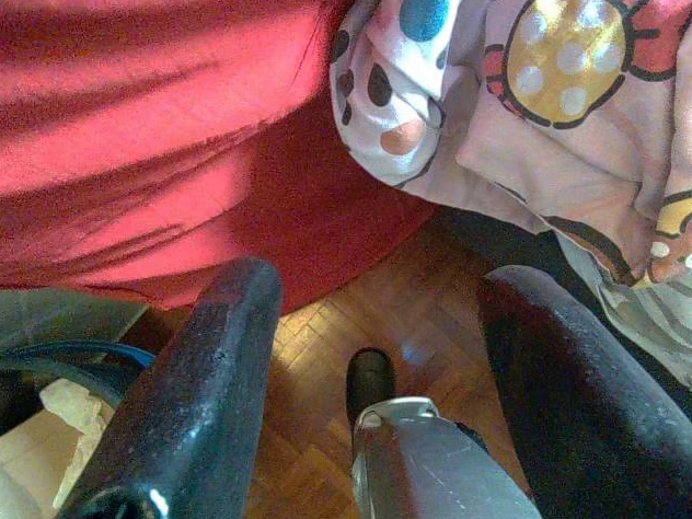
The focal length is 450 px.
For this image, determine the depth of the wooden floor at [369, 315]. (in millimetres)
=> Around 657 mm.
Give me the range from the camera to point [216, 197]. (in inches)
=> Around 11.4 in.
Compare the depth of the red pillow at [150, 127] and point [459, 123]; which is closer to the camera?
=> The red pillow at [150, 127].
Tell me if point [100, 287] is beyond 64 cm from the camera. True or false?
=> False.
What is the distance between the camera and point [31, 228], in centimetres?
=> Around 20.2 cm.
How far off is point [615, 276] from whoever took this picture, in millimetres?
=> Around 264 mm.
